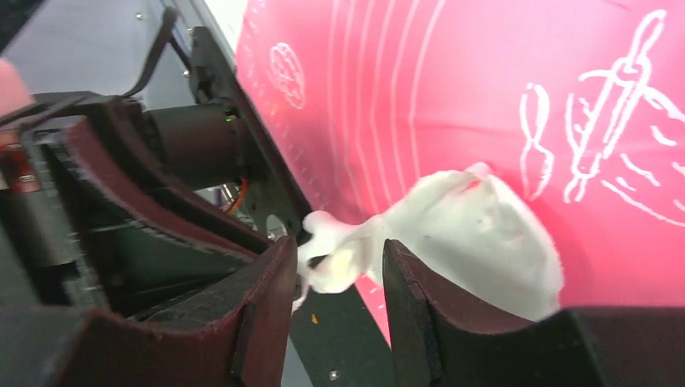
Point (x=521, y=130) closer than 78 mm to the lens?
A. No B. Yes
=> A
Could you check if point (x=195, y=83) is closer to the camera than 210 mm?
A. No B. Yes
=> A
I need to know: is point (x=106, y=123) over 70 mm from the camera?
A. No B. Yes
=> B
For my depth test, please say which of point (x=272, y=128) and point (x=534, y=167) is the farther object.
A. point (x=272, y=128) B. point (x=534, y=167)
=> A
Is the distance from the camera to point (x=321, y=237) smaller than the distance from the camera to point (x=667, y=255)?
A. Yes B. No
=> B
